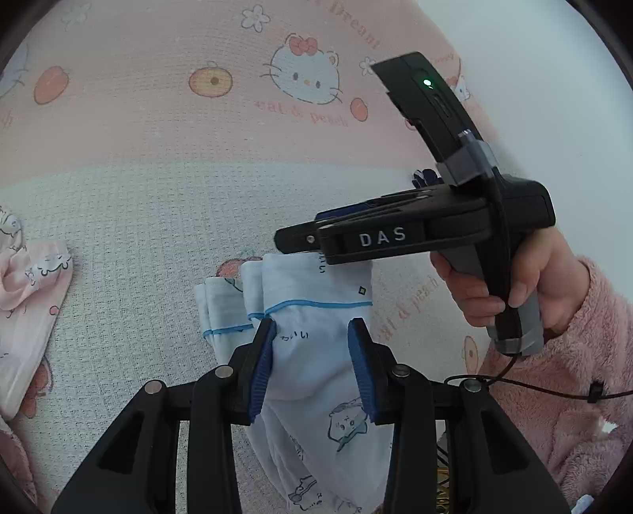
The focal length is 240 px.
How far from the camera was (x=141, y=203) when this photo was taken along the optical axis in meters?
0.168

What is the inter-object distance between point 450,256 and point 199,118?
0.319 m

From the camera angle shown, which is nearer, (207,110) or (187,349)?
(187,349)

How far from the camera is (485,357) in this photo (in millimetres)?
302

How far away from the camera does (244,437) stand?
0.403 feet

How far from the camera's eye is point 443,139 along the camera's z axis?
0.088m

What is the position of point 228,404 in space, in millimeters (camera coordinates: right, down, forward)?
(-26, 44, 63)

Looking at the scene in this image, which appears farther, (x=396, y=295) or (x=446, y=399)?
(x=396, y=295)

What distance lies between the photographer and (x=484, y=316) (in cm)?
12.7

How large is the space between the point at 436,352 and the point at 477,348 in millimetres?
124

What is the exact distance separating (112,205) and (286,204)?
17.6cm

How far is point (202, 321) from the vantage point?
14.8 cm

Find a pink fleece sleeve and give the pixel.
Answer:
(573, 375)

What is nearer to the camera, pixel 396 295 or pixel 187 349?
pixel 187 349

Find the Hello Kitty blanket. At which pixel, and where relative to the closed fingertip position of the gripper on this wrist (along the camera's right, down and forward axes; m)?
(158, 213), offset (-0.130, -0.076, 0.042)

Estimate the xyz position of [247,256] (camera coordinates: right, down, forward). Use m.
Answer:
(-0.055, -0.005, 0.197)

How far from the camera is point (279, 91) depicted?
344 millimetres

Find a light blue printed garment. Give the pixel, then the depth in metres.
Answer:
[316, 348], 0.117 metres

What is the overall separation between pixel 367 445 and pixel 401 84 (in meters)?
0.195

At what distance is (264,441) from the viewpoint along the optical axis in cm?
12.5
